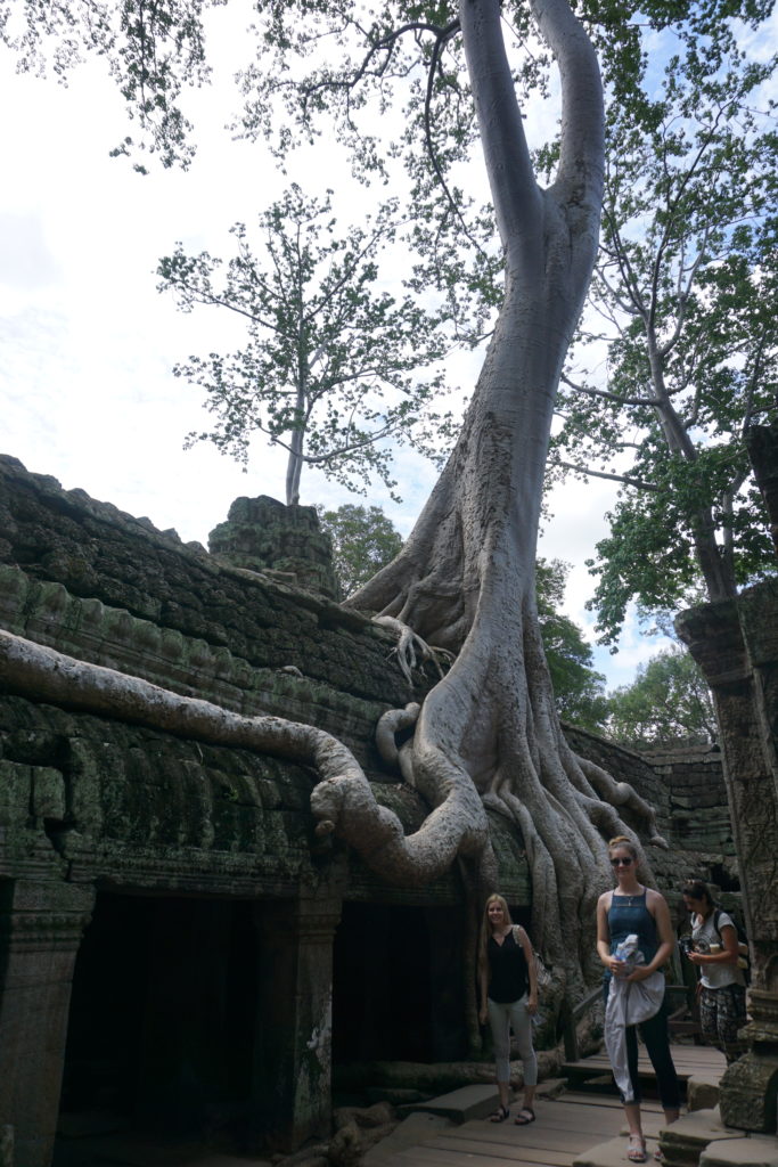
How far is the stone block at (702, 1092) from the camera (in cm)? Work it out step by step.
Endpoints: (694, 1077), (694, 1112)
True span ≈ 13.2 cm
Span in pixels = 1112 − 1077 = 35 px
Focal length ≈ 880 px
Distance from the camera = focal length × true span ÷ span in pixels = 880 × 13.2 ÷ 35 = 331.9 cm
